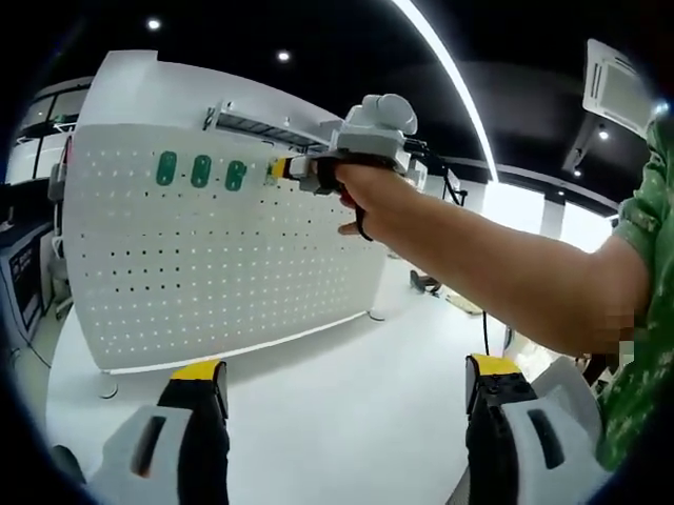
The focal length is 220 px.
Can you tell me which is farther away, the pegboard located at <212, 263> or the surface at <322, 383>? The surface at <322, 383>.
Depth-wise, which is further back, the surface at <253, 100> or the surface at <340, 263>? The surface at <253, 100>.
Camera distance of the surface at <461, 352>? 0.498 meters.
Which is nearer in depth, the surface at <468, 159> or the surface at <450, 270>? The surface at <450, 270>.
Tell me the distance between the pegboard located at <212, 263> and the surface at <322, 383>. 0.271 meters.
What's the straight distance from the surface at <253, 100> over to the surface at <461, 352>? 3.167 meters.
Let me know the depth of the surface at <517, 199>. 4.105 meters.
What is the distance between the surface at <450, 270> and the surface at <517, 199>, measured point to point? 5.960 meters.
